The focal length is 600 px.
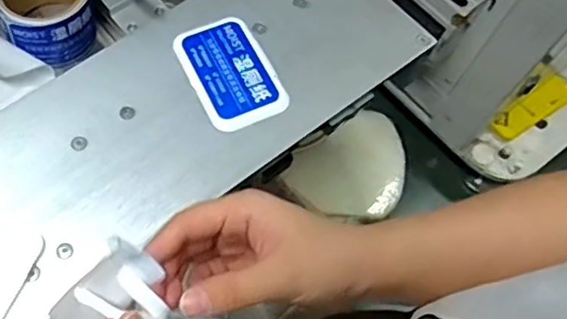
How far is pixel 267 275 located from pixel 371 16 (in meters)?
0.353

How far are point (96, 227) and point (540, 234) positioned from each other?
1.022 ft

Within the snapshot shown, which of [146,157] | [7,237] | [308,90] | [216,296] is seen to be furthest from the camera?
[308,90]

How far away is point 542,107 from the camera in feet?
4.970

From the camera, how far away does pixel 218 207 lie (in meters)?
0.338

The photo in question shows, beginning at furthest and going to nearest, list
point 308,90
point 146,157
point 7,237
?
point 308,90, point 146,157, point 7,237

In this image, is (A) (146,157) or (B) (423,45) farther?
(B) (423,45)

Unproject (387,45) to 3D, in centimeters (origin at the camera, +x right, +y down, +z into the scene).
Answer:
(9.3, -10.7, 58.9)

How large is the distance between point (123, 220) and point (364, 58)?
10.62 inches

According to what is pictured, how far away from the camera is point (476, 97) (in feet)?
4.608

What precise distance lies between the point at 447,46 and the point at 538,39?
0.537 ft

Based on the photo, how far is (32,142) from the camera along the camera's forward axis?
0.489 m

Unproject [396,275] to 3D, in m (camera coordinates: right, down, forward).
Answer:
(0.061, 0.066, 0.358)

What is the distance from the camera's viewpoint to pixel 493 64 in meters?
1.322

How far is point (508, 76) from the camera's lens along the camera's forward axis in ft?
4.379

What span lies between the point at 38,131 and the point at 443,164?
1230mm

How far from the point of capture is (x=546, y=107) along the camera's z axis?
151.7cm

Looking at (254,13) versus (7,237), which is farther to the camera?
(254,13)

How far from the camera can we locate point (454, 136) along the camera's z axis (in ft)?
4.898

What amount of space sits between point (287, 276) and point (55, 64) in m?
0.359

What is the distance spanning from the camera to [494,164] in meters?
1.481

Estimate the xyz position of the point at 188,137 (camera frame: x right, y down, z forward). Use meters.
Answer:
(-0.083, -0.019, 0.509)

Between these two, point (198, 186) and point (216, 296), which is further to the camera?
point (198, 186)
